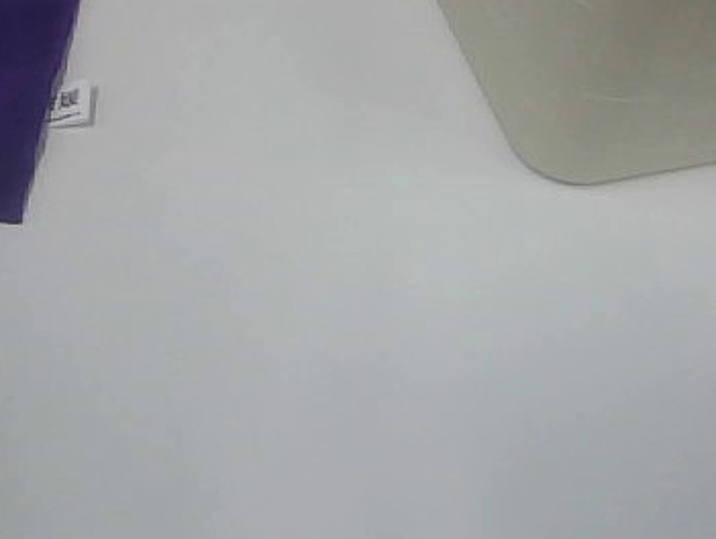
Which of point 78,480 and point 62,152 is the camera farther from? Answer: Point 62,152
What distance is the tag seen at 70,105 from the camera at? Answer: 46 cm
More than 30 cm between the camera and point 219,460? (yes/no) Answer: Yes
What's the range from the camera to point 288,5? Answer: 50 cm
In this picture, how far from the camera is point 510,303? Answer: 42 cm
